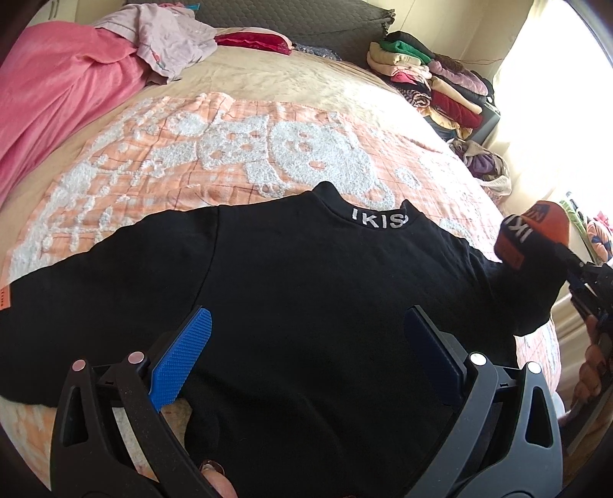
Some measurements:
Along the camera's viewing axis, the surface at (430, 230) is 30.0 cm out.
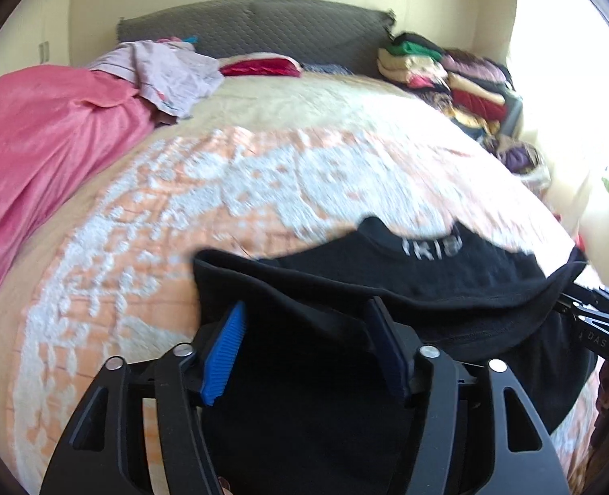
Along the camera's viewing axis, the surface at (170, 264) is 21.2 cm out.
